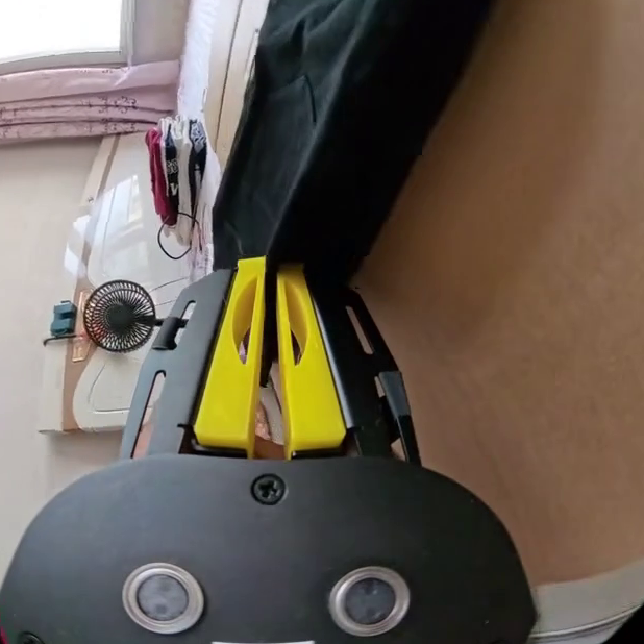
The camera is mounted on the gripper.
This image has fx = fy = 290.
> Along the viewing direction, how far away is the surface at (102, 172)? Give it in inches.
Roughly 62 inches
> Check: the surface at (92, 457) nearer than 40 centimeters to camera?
No
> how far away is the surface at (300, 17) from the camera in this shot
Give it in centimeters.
Roughly 17 centimeters
